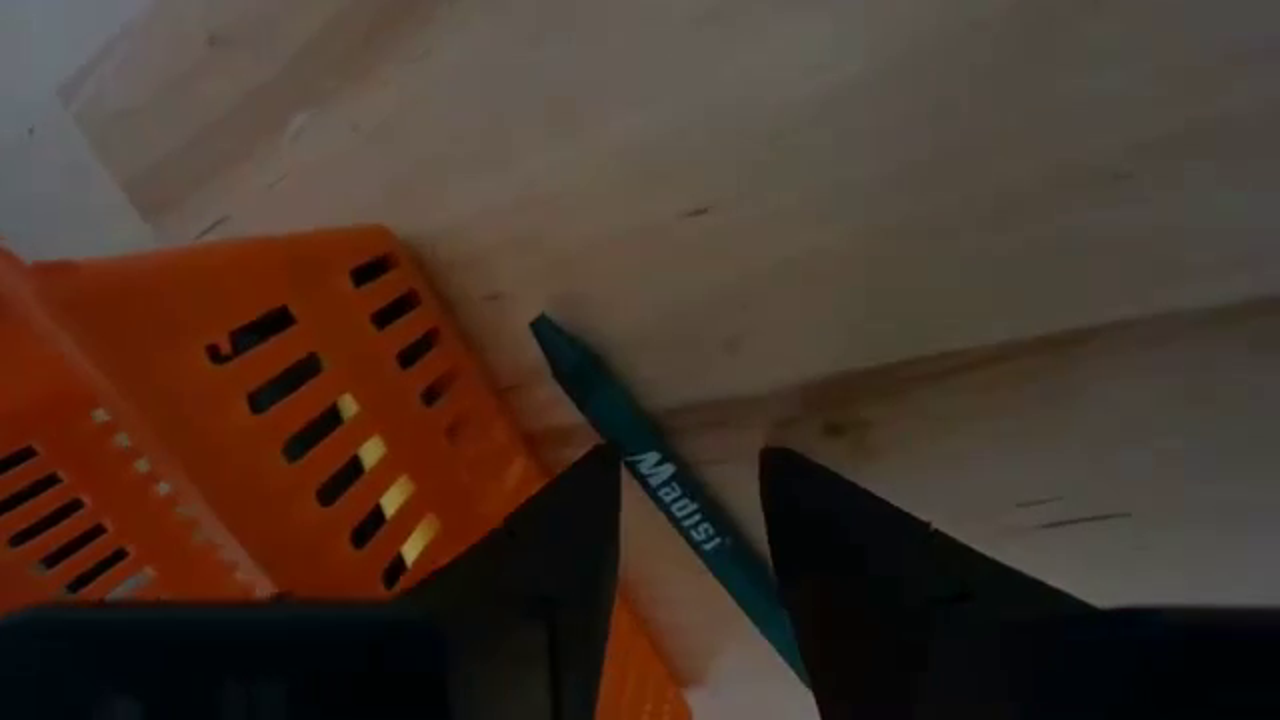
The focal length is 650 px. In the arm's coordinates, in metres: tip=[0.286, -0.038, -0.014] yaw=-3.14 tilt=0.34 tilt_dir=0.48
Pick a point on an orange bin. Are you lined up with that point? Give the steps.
Orange bin: pixel (261, 401)
Where the gripper would land: (704, 478)
Gap right in the image ~ -0.044 m
Gap up in the image ~ 0.030 m
Image right, in the arm's axes = (cos(yaw), sin(yaw)) = (cos(-3.14), sin(-3.14)) = (-1.000, -0.002)
Image up, in the arm's axes = (-sin(yaw), cos(yaw)) = (0.002, -1.000)
Move = gap right * image right + gap up * image up = -0.044 * (-1.000, -0.002) + 0.030 * (0.002, -1.000) = (0.044, -0.030) m
Target = tip + move = (0.286, -0.038) + (0.044, -0.030) = (0.330, -0.068) m
Distance to move = sqrt(0.044**2 + (-0.030)**2) = 0.053 m
Lined up (within 0.02 m)? 0.053 >= 0.02, so no
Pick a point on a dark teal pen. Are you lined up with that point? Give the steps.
Dark teal pen: pixel (601, 391)
Where the gripper would land: (704, 478)
Gap right in the image ~ -0.017 m
Gap up in the image ~ 0.016 m
Image right, in the arm's axes = (cos(yaw), sin(yaw)) = (cos(-3.14), sin(-3.14)) = (-1.000, -0.002)
Image up, in the arm's axes = (-sin(yaw), cos(yaw)) = (0.002, -1.000)
Move = gap right * image right + gap up * image up = -0.017 * (-1.000, -0.002) + 0.016 * (0.002, -1.000) = (0.017, -0.016) m
Target = tip + move = (0.286, -0.038) + (0.017, -0.016) = (0.303, -0.054) m
Distance to move = sqrt(0.017**2 + (-0.016)**2) = 0.023 m
Lined up (within 0.02 m)? 0.023 >= 0.02, so no
